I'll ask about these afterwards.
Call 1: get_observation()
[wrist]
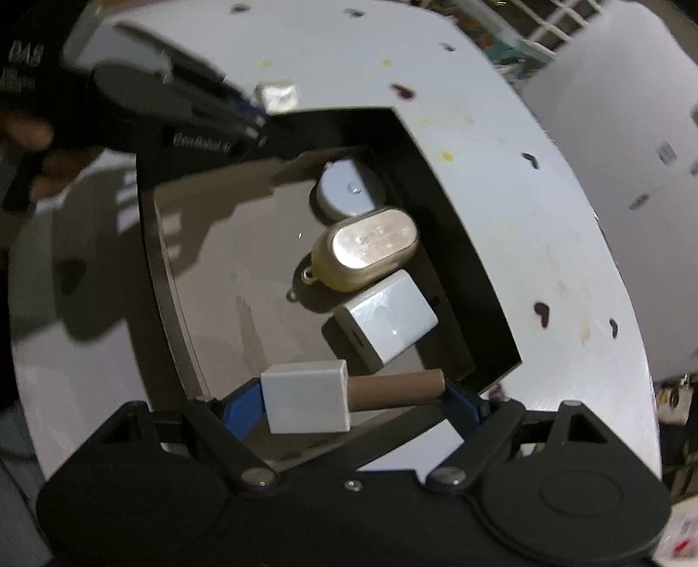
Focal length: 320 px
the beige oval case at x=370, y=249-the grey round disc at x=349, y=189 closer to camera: the beige oval case
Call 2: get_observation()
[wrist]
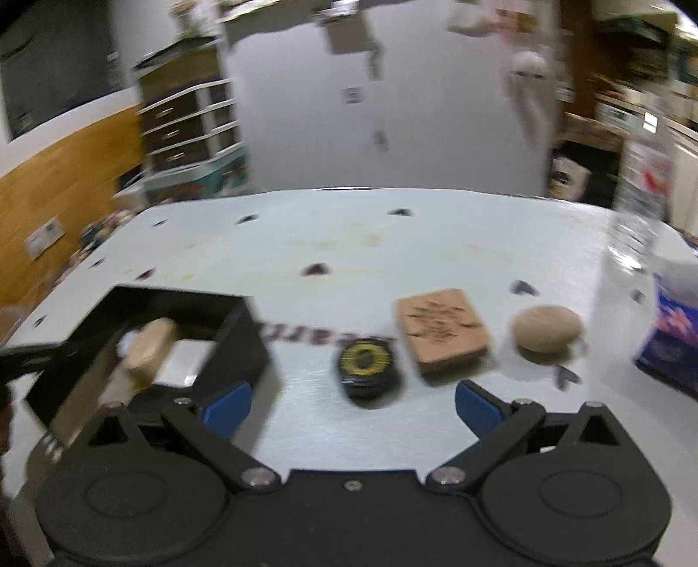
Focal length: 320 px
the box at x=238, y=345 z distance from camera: 0.23 m
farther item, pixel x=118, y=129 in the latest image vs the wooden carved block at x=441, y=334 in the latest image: pixel x=118, y=129 in the latest image
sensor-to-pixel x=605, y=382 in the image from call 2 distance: 0.21 m
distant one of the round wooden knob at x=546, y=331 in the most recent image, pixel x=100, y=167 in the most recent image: pixel x=100, y=167 in the most recent image
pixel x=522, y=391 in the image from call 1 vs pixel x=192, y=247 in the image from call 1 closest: pixel x=192, y=247 in the image from call 1
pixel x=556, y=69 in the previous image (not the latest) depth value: 0.72 m
